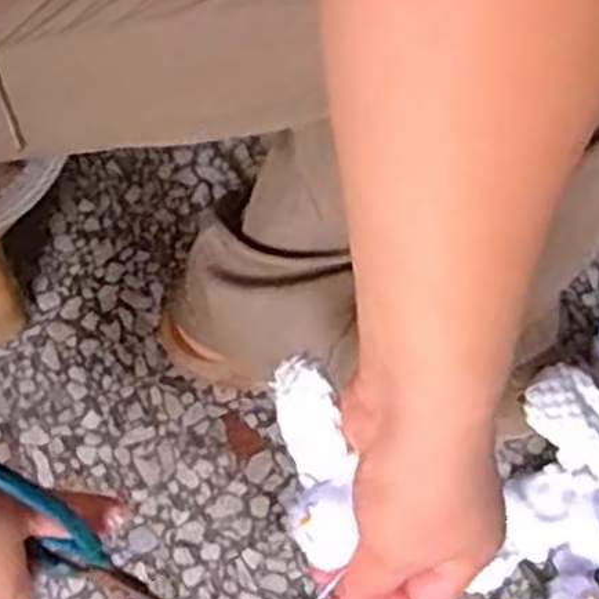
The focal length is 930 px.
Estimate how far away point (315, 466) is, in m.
0.366
